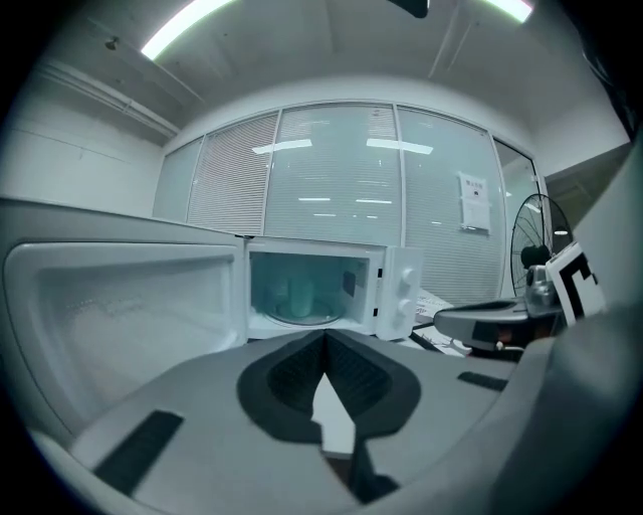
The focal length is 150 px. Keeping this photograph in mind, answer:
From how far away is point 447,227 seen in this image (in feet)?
3.149

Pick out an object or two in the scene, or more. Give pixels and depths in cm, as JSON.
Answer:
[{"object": "cup", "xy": [299, 295], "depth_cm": 37.1}]

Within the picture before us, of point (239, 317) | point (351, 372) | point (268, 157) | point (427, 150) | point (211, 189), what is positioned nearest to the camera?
point (351, 372)

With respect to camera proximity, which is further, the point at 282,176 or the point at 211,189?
the point at 211,189

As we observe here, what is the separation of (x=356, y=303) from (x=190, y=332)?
1.237 feet

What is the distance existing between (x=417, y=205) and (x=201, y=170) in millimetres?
2228

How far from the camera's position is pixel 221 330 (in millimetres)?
225

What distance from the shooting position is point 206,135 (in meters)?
1.333

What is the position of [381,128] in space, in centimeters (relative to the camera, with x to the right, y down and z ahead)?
(49.6, -108.9, 101.1)

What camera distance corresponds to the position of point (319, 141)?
1.102 meters

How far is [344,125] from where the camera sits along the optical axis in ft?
3.493

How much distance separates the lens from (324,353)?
99mm

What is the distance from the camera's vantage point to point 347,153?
1.066 m

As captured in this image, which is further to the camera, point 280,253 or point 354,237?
point 354,237

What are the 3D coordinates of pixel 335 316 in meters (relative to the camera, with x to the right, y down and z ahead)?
(0.035, 0.170, 0.413)

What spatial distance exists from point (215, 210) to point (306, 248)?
1.489 m

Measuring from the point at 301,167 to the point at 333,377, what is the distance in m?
1.334

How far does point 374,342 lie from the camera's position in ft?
0.275
